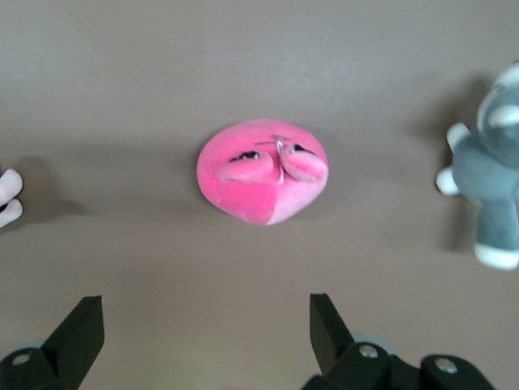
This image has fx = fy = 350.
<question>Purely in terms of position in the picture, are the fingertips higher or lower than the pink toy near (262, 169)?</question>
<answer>The fingertips are lower in the picture.</answer>
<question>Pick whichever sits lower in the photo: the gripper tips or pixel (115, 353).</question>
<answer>Pixel (115, 353) is lower in the photo.</answer>
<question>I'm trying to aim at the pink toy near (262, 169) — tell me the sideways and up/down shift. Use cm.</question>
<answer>Correction is 5.0 cm to the right and 3.7 cm up.</answer>
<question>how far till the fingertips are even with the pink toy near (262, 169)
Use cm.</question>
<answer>23.7 cm ahead.</answer>
